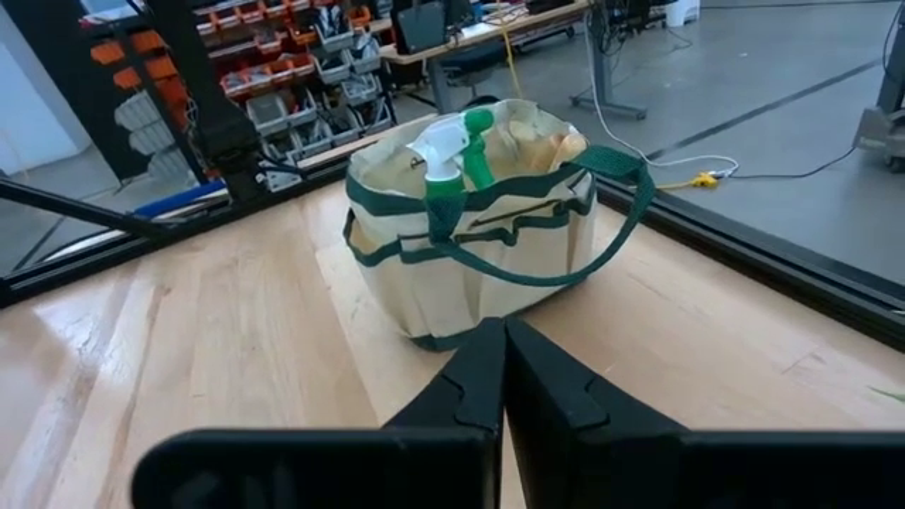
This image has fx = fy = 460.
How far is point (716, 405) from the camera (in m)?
0.276
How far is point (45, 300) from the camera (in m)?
0.620
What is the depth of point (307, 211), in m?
0.672
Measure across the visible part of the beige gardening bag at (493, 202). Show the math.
True span ≈ 17.7 cm
Edges: (362, 272), (598, 147)
Span in pixels = √((598 − 362)² + (272 − 147)²) = 267 px
